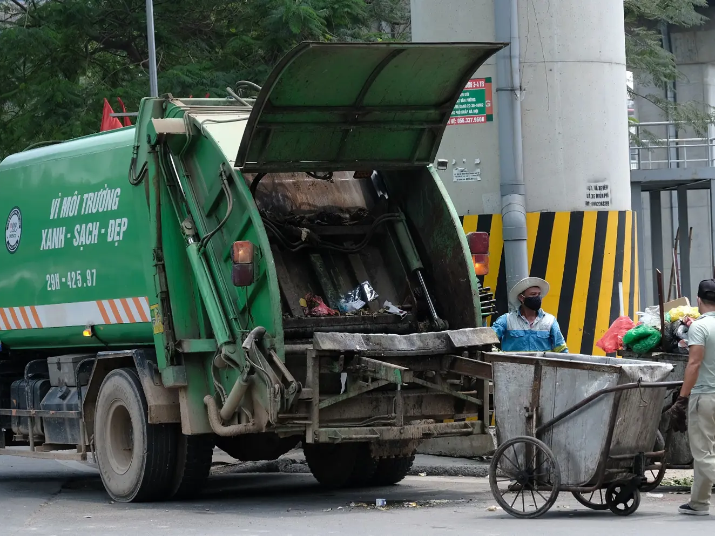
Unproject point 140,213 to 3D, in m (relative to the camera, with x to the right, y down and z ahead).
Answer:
(-1.46, -0.37, 9.15)

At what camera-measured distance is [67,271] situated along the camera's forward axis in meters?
10.1

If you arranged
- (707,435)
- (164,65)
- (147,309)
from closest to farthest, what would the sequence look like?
(707,435), (147,309), (164,65)

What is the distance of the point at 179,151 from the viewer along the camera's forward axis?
9069mm

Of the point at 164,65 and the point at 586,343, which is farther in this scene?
the point at 164,65

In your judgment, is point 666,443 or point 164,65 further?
point 164,65

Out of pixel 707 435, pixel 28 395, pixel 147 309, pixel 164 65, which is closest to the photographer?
pixel 707 435

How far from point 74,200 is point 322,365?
2665mm

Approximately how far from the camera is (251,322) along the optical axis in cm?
853

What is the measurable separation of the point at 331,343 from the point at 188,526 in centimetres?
139

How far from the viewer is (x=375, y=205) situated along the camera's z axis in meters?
9.87

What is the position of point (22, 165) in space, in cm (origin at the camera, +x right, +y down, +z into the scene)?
(-268, -82, 1091)

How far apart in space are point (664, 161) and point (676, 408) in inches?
631

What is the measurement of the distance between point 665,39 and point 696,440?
23.3 metres

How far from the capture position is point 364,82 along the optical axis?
347 inches

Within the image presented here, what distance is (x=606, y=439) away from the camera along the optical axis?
751 cm

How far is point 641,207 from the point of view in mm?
28116

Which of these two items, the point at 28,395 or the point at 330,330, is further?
the point at 28,395

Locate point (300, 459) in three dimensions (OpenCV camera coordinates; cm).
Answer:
(-52, 174, 1229)

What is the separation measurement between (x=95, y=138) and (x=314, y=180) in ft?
5.51

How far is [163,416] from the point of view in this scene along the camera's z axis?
9.01 metres

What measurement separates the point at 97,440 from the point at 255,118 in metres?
2.77

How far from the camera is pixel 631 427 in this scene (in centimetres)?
769
